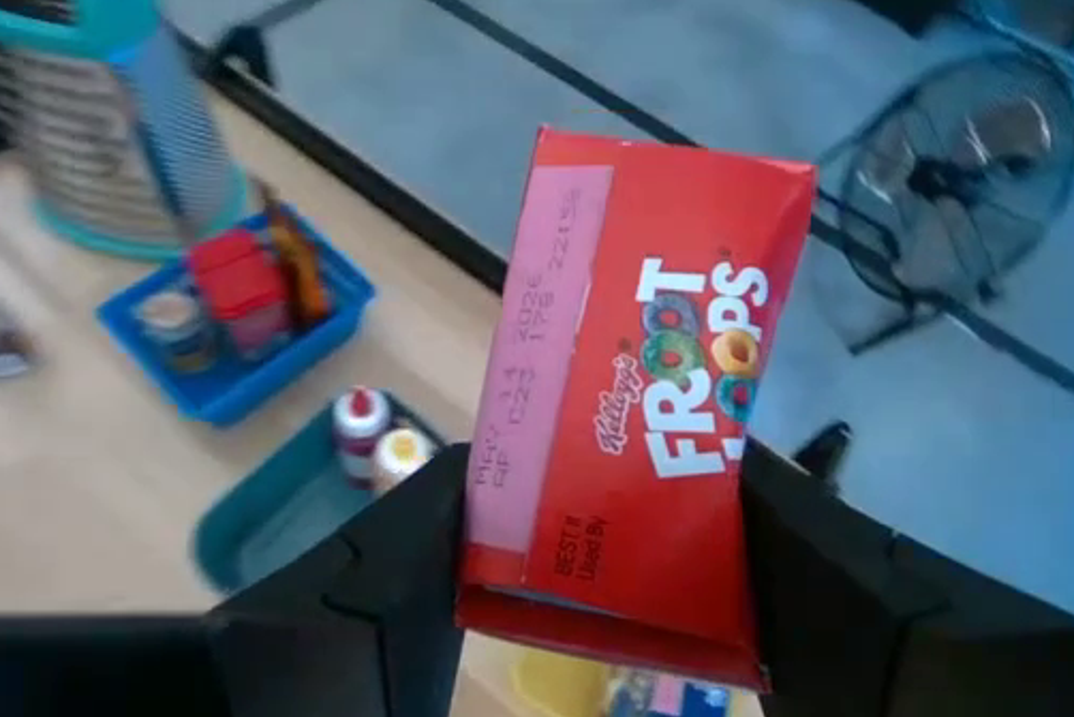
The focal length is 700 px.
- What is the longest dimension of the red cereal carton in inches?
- 2.7 in
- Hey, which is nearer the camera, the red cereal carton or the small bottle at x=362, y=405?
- the red cereal carton
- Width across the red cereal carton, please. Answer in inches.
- 1.3 in
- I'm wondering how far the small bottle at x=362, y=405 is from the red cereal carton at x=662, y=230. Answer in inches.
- 13.3 in
